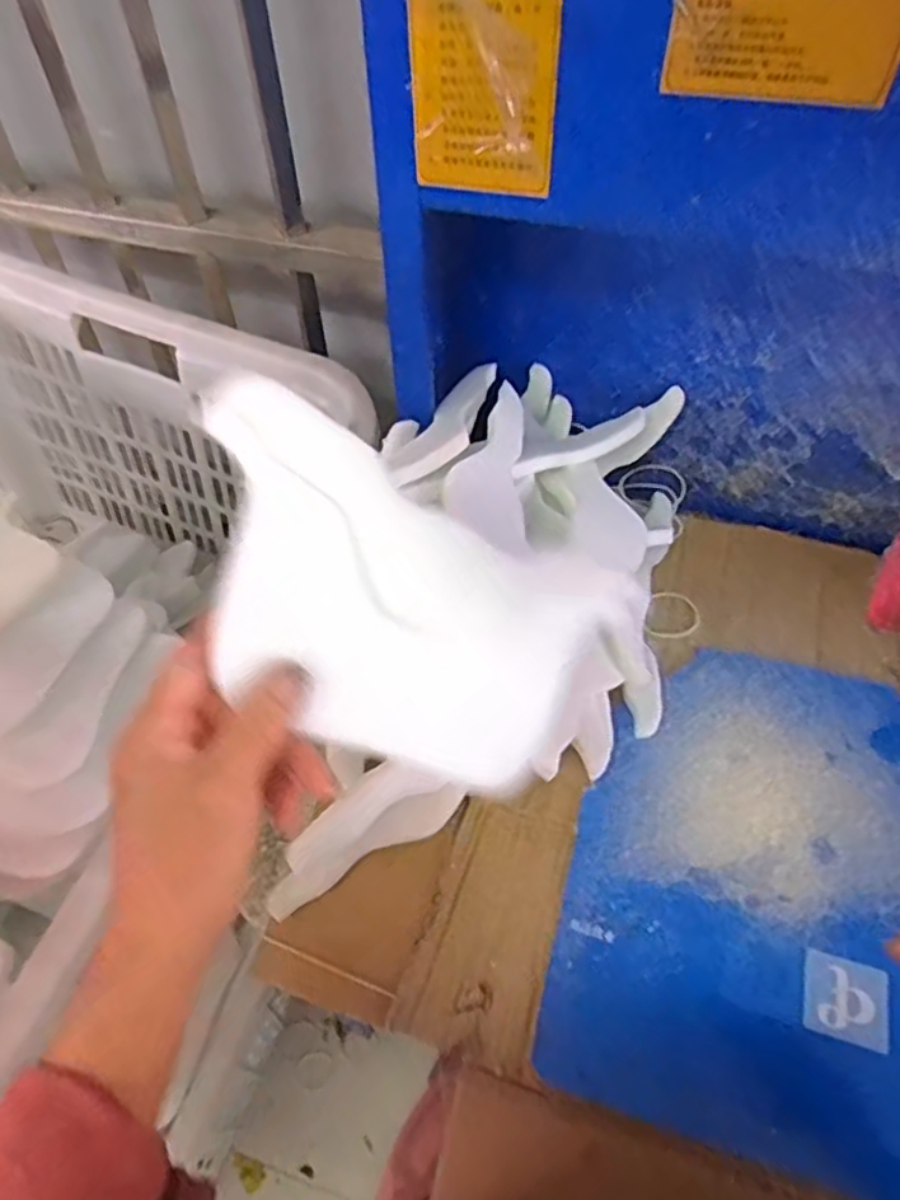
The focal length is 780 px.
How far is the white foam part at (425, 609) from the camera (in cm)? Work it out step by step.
Endpoints: (204, 426), (650, 674)
Actual span ~ 25.1 cm
Span in pixels = sqrt((650 - 204)**2 + (674 - 426)**2) = 510 px
Distance = focal length * actual span / span in pixels = 780 * 25.1 / 510 = 38.4 cm
